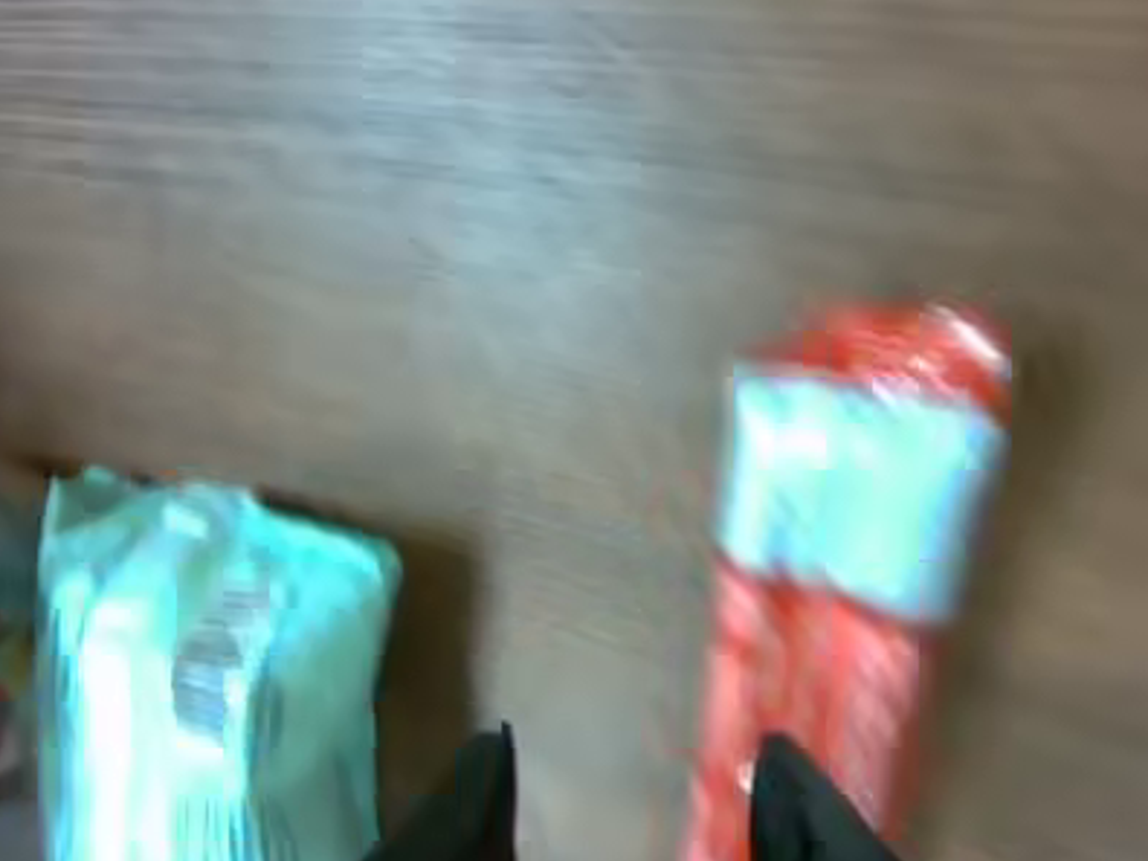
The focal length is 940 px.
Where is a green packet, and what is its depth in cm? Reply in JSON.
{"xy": [213, 595], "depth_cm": 15.0}
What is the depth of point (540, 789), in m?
0.157
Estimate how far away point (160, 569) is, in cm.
15.5
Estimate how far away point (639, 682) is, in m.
0.145
